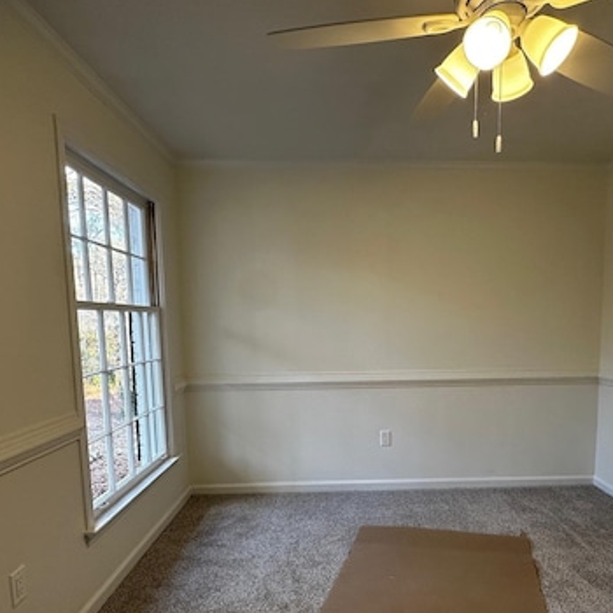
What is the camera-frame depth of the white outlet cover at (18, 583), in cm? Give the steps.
Edge pixels: (16, 567), (18, 605)
True span across the line of sight ≈ 12.8 cm
Span in pixels = √((18 − 16)² + (605 − 567)²) = 38 px
Focal length ≈ 460 px
Depth = focal length × true span ÷ span in pixels = 460 × 12.8 ÷ 38 = 154.9 cm
